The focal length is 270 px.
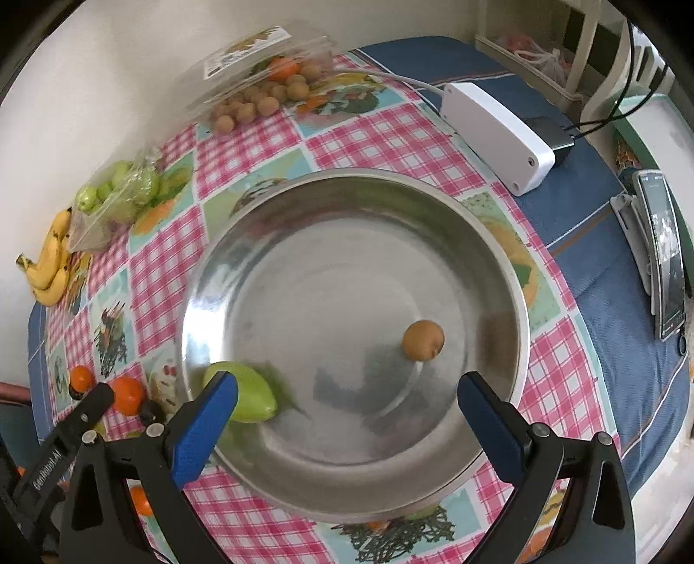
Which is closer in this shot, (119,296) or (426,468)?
(426,468)

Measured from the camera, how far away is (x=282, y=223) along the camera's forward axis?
0.640 ft

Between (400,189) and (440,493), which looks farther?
(400,189)

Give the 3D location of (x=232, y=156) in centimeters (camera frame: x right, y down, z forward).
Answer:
(-12.4, -15.5, 24.2)

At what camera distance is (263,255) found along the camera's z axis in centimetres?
20.0

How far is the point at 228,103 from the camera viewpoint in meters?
0.217

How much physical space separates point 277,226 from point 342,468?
18.3 cm

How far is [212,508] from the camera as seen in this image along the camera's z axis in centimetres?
16.2

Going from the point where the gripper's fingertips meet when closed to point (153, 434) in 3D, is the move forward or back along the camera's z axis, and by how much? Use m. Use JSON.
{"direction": "back", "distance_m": 0.071}

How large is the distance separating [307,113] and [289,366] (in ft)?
0.840

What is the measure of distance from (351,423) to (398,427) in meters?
0.031

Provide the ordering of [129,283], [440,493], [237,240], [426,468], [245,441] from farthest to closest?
1. [129,283]
2. [237,240]
3. [245,441]
4. [426,468]
5. [440,493]

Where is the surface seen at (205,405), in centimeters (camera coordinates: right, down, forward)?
(-4.9, 3.7, 7.8)

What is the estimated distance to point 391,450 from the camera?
6.10 inches

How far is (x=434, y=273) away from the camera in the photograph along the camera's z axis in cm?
17.6

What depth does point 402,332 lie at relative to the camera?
174 millimetres

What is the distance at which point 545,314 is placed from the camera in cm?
15.5

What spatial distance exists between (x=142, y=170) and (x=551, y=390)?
45.0cm

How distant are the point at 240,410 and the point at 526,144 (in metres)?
0.273

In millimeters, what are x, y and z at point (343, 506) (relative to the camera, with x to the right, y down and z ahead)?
(-1, 129, 128)

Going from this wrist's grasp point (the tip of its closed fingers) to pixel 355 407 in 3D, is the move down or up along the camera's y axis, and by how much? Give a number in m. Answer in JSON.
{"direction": "down", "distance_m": 0.037}

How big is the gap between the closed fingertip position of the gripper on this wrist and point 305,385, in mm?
61

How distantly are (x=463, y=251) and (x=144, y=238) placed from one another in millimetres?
329

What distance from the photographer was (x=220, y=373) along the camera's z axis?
0.323ft

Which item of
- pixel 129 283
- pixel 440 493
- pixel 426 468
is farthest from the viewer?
pixel 129 283

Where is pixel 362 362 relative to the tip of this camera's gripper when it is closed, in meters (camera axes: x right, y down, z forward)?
(0.010, 0.007, 0.045)

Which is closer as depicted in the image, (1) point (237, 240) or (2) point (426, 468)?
(2) point (426, 468)
